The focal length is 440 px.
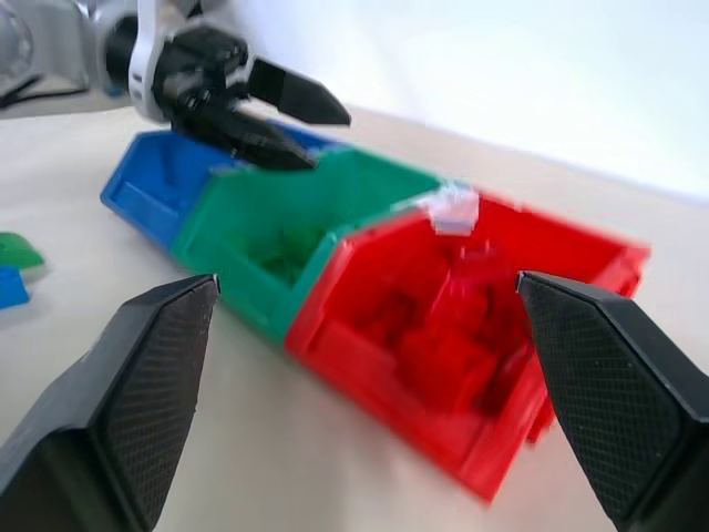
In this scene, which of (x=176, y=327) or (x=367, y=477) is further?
(x=367, y=477)

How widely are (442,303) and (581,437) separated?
0.569ft

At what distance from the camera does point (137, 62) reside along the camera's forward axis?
0.243m

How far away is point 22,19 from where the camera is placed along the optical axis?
24.6 cm

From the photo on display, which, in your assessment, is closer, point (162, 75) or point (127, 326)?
point (127, 326)

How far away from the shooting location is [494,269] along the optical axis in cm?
26.6

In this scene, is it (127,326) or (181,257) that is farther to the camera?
(181,257)

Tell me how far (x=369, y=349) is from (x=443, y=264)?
0.291 feet

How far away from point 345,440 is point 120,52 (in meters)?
0.254

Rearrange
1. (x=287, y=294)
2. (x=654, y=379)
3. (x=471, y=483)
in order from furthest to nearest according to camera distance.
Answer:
(x=287, y=294), (x=471, y=483), (x=654, y=379)

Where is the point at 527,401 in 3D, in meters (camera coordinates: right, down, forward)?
(0.068, 0.052, 0.166)

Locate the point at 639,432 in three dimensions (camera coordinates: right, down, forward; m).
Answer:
(0.042, 0.024, 0.062)

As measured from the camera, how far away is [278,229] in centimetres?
33.4

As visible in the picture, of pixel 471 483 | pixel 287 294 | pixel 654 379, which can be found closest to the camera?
pixel 654 379

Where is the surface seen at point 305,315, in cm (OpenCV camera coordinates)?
(-2.3, 2.6, 22.7)

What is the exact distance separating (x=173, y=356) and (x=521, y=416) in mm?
138

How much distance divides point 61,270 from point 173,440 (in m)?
0.321

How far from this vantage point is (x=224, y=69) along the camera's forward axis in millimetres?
259

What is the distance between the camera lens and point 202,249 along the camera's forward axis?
284 mm

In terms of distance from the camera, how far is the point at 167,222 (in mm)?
300

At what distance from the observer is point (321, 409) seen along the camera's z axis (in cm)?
22.7

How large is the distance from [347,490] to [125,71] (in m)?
0.262

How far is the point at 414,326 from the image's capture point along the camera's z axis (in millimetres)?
249
